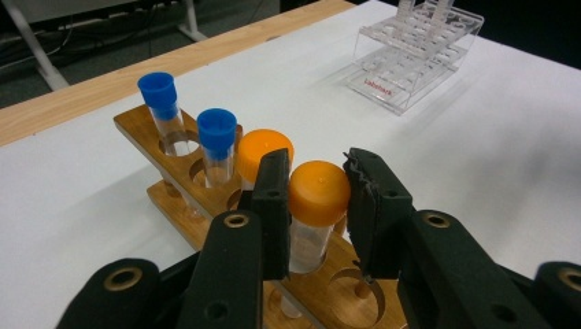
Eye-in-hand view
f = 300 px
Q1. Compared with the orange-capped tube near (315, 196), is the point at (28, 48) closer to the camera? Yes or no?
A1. no

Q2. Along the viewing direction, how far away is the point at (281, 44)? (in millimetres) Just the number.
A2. 438

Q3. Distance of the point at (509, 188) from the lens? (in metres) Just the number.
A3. 0.27

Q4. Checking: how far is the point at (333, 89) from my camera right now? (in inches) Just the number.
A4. 14

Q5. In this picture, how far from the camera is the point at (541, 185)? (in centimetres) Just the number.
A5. 28

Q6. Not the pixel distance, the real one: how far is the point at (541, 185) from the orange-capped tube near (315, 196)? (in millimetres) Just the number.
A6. 299

